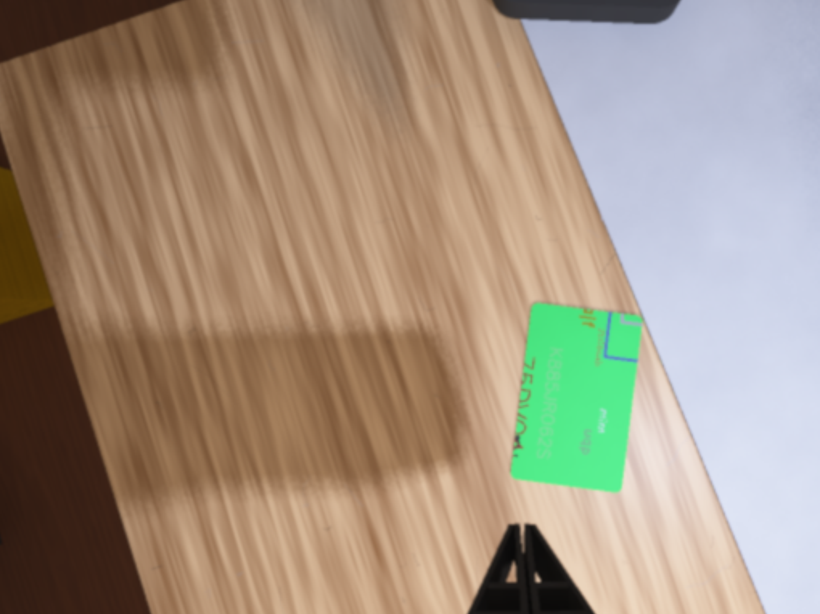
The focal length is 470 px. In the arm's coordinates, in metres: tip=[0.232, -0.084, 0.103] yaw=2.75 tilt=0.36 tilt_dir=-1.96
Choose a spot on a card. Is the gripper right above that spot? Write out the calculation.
Card: at (576, 397)
Where the gripper would land: (508, 448)
Gap right in the picture ≈ 0.033 m
Gap up in the picture ≈ 0.025 m
Picture right, in the arm's axes = (cos(yaw), sin(yaw)) = (cos(2.75), sin(2.75)) = (-0.924, 0.382)
Picture up, in the arm's axes = (-sin(yaw), cos(yaw)) = (-0.382, -0.924)
Move = gap right × picture right + gap up × picture up = 0.033 × (-0.924, 0.382) + 0.025 × (-0.382, -0.924) = (-0.040, -0.010) m
Goal = tip + move = (0.232, -0.084) + (-0.040, -0.010) = (0.192, -0.094) m
Length of the move = √((-0.040)² + (-0.010)²) = 0.041 m
Lined up (within 0.02 m)? 0.041 ≥ 0.02, so no
